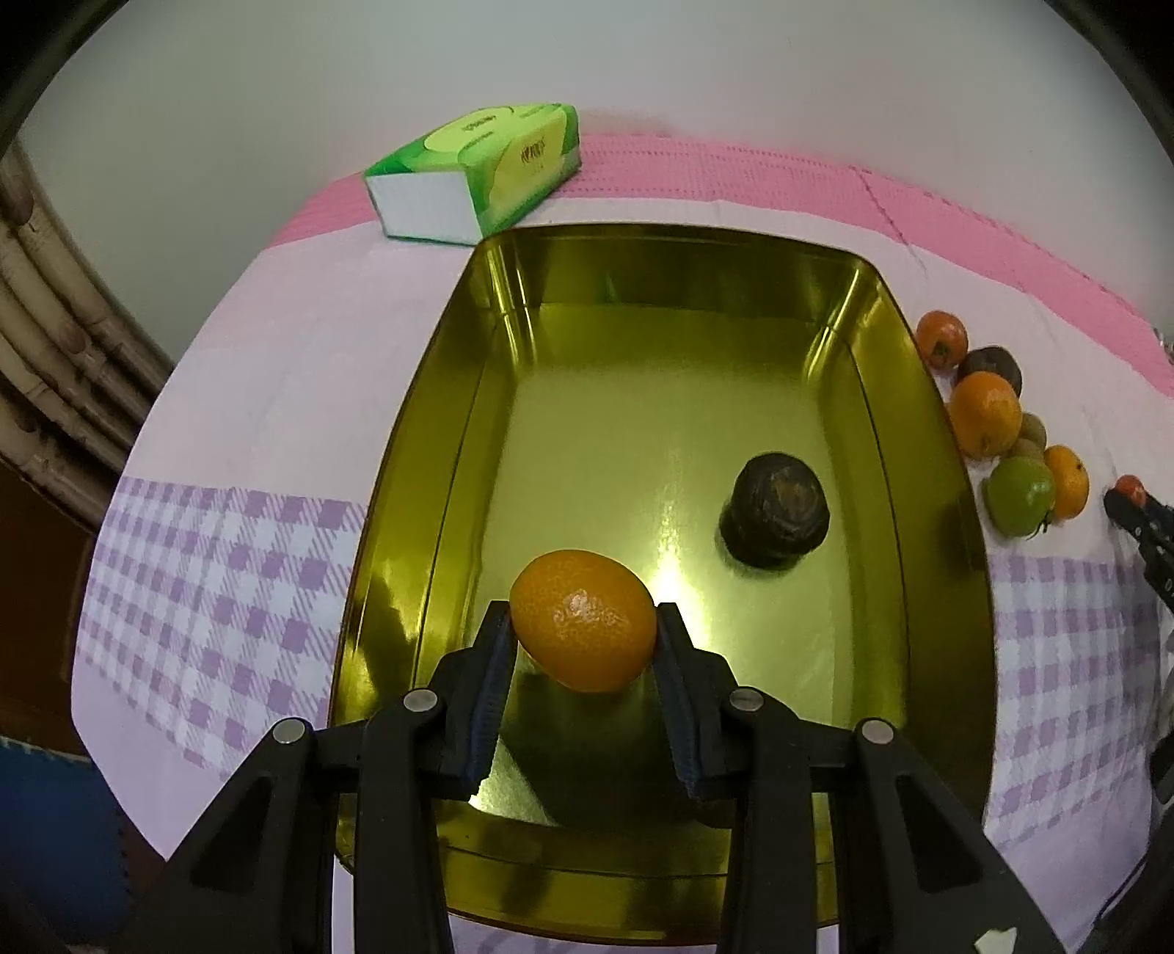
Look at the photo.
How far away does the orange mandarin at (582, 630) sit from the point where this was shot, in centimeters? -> 10.3 cm
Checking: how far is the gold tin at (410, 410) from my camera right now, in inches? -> 5.1 in
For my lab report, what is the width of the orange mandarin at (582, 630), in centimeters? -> 3.6 cm
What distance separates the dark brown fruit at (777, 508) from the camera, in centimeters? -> 13.3 cm
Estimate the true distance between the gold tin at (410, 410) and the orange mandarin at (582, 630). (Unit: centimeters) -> 8.3 cm
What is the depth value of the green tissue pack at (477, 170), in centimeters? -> 20.3 cm
